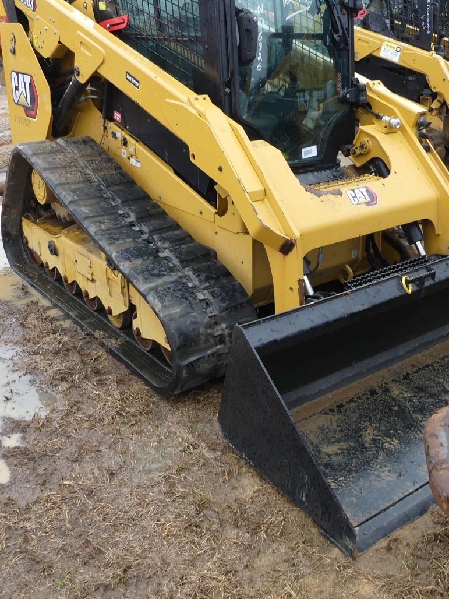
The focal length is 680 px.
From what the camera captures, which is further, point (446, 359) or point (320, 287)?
point (320, 287)

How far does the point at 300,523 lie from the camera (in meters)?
2.48

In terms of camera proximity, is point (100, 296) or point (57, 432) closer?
point (57, 432)

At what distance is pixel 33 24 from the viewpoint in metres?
4.19

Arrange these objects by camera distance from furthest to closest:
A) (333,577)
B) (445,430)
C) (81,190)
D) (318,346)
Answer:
(81,190) → (318,346) → (333,577) → (445,430)

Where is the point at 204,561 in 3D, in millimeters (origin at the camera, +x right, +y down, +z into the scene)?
(-65, 887, 2363)

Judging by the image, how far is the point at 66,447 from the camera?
3.00m

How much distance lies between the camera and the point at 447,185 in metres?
3.56

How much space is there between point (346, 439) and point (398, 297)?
0.64 m

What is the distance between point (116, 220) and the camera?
3.53 meters

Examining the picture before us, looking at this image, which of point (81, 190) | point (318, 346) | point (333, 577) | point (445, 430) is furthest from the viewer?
point (81, 190)

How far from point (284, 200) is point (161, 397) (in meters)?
1.11

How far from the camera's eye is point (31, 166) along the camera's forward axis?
4.11m

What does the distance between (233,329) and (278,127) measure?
1.43 meters

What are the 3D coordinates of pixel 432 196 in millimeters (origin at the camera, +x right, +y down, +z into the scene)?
(1104, -548, 3520)

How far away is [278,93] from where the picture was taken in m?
3.46

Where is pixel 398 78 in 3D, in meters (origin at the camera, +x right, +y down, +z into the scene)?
(2.08, -2.64, 7.86)

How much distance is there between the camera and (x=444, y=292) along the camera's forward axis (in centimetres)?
326

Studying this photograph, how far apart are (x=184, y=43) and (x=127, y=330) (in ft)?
5.06

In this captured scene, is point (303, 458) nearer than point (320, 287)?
Yes

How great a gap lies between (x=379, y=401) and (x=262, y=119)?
1538 mm

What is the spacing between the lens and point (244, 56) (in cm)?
321

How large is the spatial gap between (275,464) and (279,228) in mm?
974
